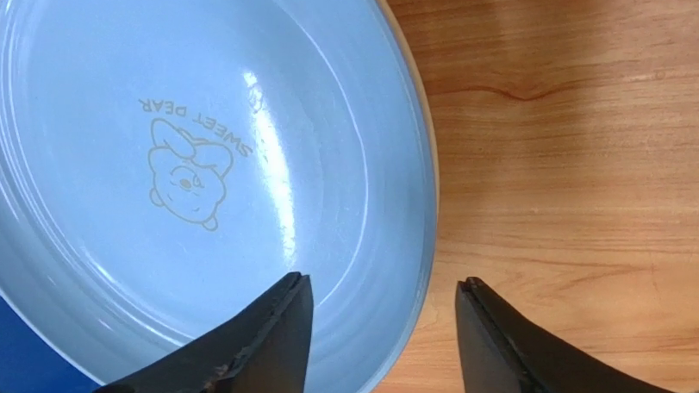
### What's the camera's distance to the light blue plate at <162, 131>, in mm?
I'd say 202 mm.

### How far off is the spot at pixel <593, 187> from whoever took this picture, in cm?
About 17.2 cm.

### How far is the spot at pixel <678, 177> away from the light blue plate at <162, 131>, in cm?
Just about 17.1 cm.

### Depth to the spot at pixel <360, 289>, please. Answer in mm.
It's roughly 187 mm from the lens.

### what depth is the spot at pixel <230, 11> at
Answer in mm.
About 174 mm from the camera.

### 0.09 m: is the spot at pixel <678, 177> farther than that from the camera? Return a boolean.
True

